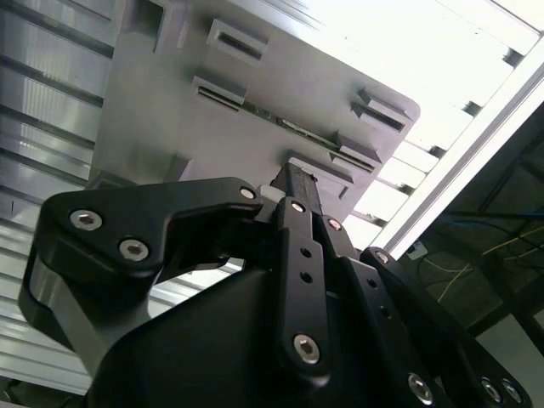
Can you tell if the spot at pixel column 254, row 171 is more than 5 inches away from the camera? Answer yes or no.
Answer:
yes
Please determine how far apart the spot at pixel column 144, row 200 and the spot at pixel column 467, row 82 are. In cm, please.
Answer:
25.0 centimeters
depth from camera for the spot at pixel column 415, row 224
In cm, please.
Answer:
31.2 centimeters
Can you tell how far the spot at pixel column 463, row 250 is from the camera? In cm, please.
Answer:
133.8 centimeters
